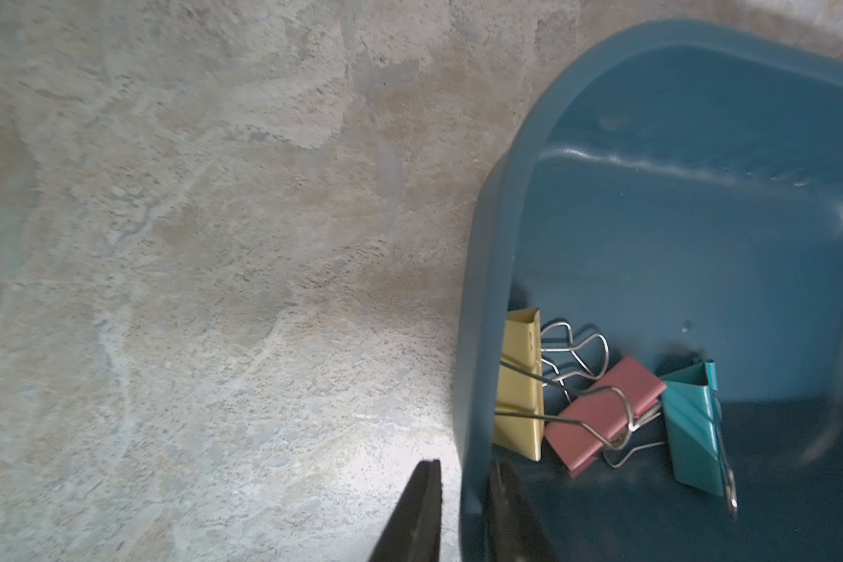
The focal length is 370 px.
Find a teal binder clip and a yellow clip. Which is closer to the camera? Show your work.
Teal binder clip: pixel (691, 407), depth: about 16.4 cm
Yellow clip: pixel (520, 391), depth: about 13.8 cm
Depths: 13.8 < 16.4
Closer to the camera: yellow clip
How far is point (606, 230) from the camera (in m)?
0.152
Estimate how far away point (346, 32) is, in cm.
12.2
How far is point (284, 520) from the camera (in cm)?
13.6
